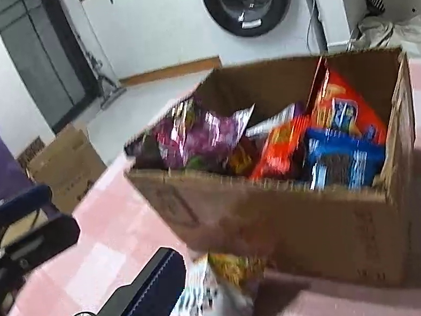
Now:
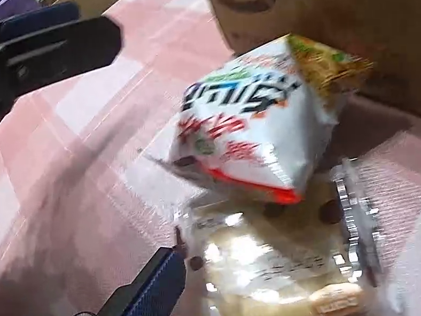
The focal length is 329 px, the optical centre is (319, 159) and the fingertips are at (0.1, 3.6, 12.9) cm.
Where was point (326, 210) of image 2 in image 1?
out of view
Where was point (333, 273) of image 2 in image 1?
out of view
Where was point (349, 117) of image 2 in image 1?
[265, 288]
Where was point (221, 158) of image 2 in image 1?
out of view
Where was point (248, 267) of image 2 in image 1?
out of view
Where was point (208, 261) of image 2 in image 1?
out of view
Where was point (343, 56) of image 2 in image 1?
[245, 261]
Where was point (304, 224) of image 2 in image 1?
out of view
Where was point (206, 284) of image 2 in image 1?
out of view
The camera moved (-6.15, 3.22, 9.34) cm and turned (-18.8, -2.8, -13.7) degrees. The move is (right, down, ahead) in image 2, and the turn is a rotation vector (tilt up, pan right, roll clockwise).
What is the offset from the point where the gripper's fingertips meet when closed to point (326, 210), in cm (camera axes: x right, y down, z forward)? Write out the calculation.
Match in image 1: out of view, so can't triangulate
Estimated depth ≈ 14.0 cm
Right of the camera = (x − centre x) × depth / focal length = (326 − 319) × 14.0 / 329 = 0.3 cm
Down from the camera = (y − centre y) × depth / focal length = (210 − 159) × 14.0 / 329 = 2.2 cm
Offset = (right, down, depth) − fingertips = (0.3, 2.2, 14.0) − (0.1, 3.6, 12.9) = (0.2, -1.4, 1.1) cm
Between the fingers? maybe
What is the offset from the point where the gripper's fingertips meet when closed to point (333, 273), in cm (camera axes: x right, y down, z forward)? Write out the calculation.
Match in image 1: out of view, so can't triangulate
Estimated depth ≈ 12.3 cm
Right of the camera = (x − centre x) × depth / focal length = (333 − 319) × 12.3 / 329 = 0.5 cm
Down from the camera = (y − centre y) × depth / focal length = (273 − 159) × 12.3 / 329 = 4.3 cm
Offset = (right, down, depth) − fingertips = (0.5, 4.3, 12.3) − (0.1, 3.6, 12.9) = (0.4, 0.7, -0.6) cm
Between the fingers? yes
